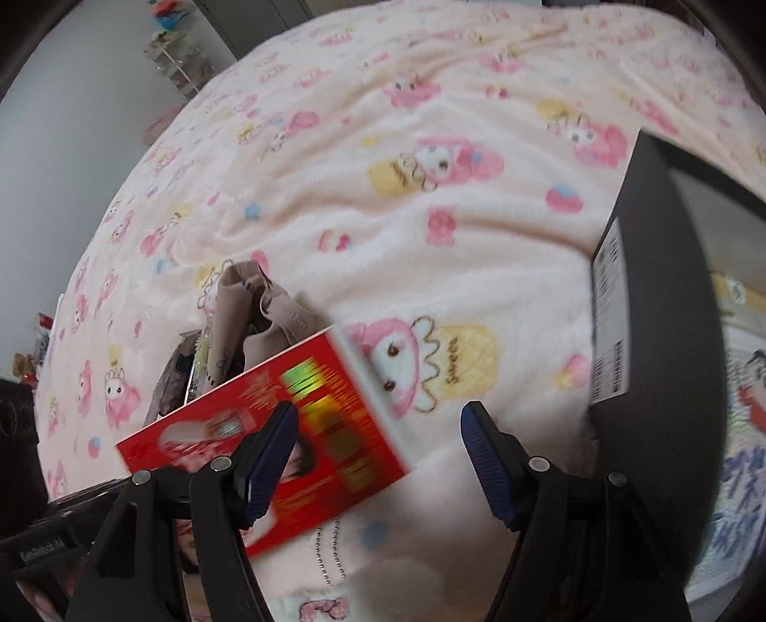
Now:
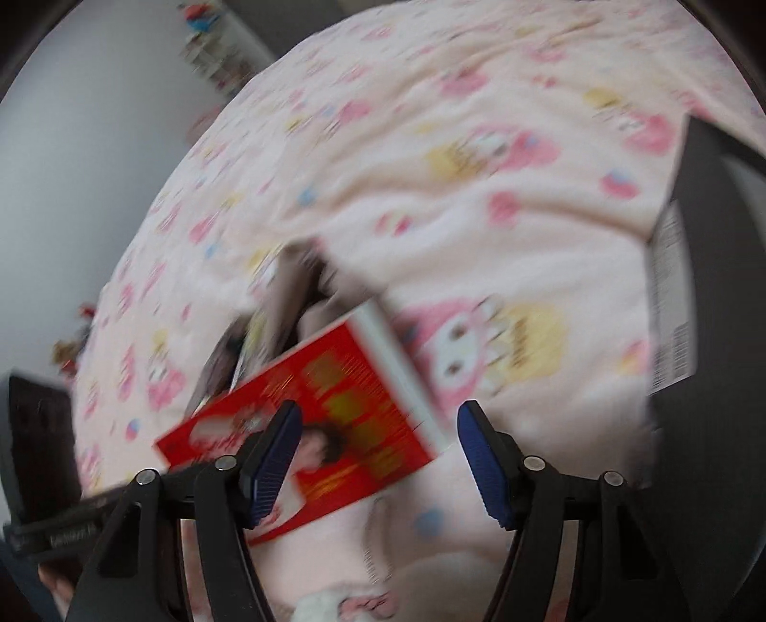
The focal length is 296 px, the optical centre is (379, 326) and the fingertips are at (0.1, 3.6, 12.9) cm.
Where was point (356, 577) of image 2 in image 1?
[317, 583]
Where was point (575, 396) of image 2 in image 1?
[512, 411]
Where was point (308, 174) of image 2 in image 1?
[252, 189]
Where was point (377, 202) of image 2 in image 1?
[318, 218]
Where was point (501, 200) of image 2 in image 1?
[441, 216]
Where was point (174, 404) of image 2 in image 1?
[132, 421]
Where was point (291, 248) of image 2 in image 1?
[233, 271]
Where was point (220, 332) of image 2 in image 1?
[171, 349]
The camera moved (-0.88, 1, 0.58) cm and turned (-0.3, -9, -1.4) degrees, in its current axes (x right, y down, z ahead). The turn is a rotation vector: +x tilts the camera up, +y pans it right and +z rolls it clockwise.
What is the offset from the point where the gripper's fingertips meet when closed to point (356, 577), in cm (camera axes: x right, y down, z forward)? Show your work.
Match in image 1: (317, 583)
Lens distortion: too large to triangulate
Depth by eye ~ 11.0 cm
Right of the camera ~ -1.2 cm
Down from the camera ~ 12.8 cm
Offset = (right, down, depth) - fingertips = (-1.2, 12.8, 11.0) - (0.1, 3.6, 12.9) = (-1.3, 9.2, -1.9) cm
If I closed now, would that point be between the fingertips? no
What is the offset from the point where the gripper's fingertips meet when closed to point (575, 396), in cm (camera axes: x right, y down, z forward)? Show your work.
Match in image 1: (512, 411)
Lens distortion: too large to triangulate
Depth by eye ~ 11.8 cm
Right of the camera ~ 9.6 cm
Down from the camera ~ 3.4 cm
Offset = (right, down, depth) - fingertips = (9.6, 3.4, 11.8) - (0.1, 3.6, 12.9) = (9.5, -0.2, -1.1) cm
If I closed now, would that point be between the fingertips? no
